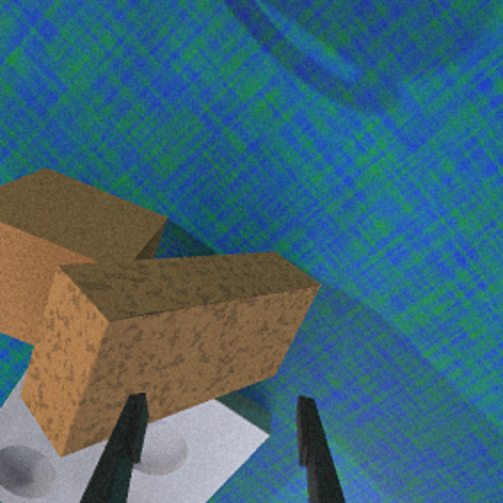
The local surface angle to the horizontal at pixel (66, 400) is 38°.
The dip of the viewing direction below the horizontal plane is 69°.
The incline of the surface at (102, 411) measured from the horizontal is 52°.
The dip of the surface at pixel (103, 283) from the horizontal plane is 90°.
